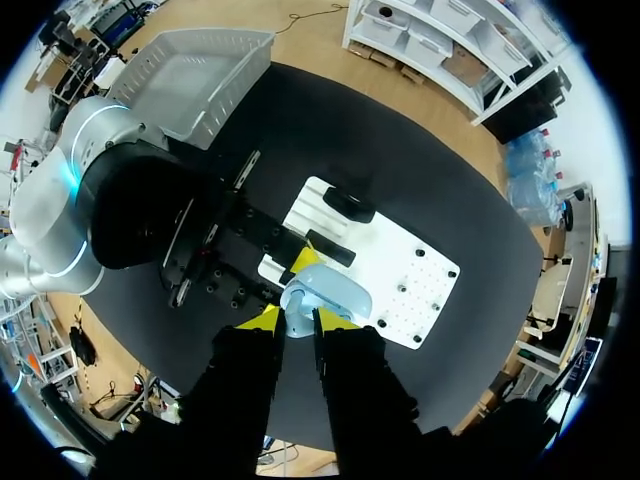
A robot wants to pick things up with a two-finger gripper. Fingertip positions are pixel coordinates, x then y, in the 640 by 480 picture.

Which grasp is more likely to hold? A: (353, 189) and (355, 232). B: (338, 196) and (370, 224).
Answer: A

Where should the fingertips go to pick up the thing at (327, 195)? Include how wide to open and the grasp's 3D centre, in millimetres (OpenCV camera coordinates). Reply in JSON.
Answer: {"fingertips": [[337, 223], [353, 192]], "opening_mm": 49, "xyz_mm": [52, -35, 282]}

